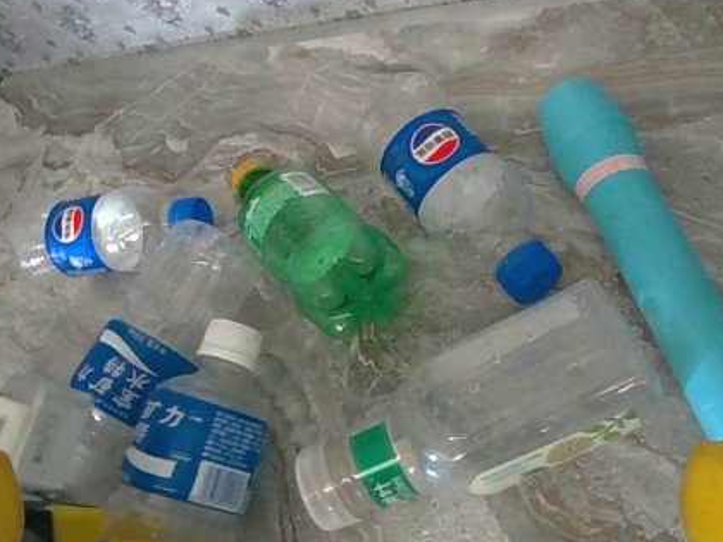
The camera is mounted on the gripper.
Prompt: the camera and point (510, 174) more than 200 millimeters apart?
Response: yep

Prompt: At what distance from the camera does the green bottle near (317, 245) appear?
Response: ~356 millimeters

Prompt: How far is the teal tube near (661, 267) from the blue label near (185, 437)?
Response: ~231 millimeters

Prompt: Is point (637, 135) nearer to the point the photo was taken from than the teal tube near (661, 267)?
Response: nope

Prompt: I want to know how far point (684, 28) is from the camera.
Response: ~407 millimeters

